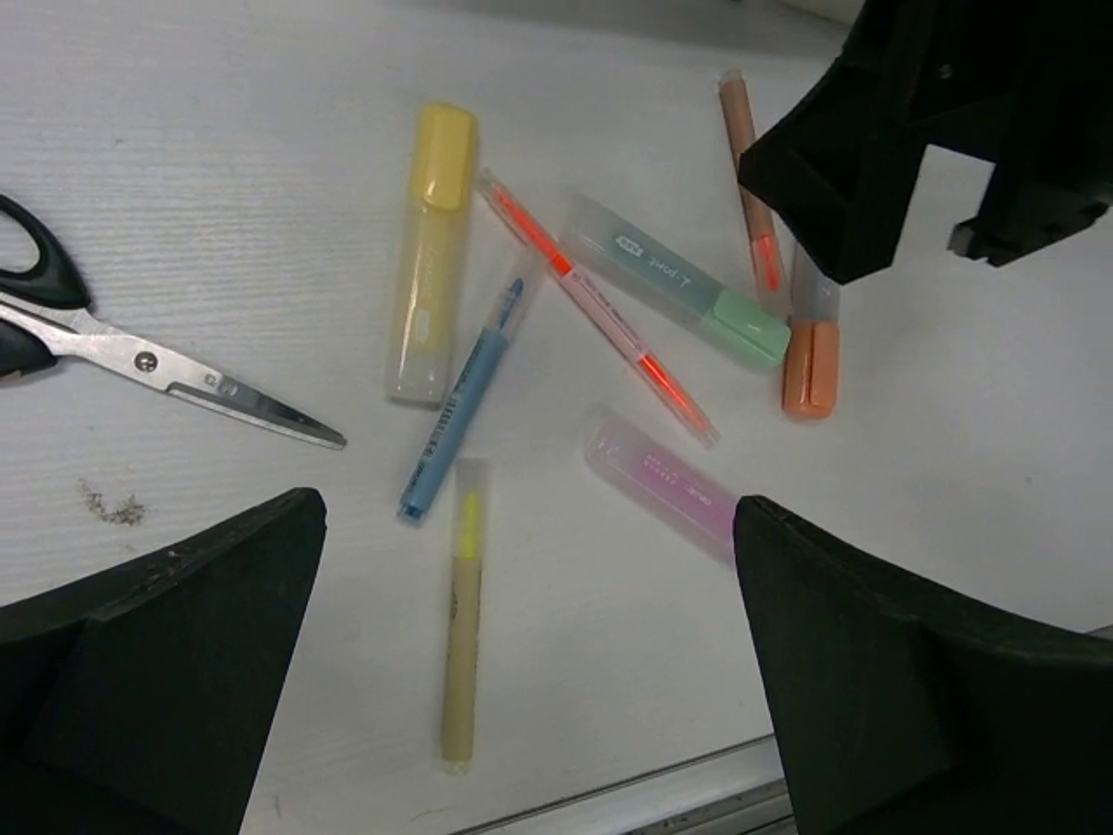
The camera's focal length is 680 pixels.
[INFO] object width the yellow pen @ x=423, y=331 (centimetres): 2.2
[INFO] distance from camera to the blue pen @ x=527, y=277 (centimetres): 28.2
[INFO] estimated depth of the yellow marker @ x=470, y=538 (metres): 0.263
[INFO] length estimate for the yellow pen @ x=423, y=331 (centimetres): 11.6
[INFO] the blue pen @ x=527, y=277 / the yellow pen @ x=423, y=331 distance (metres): 0.054
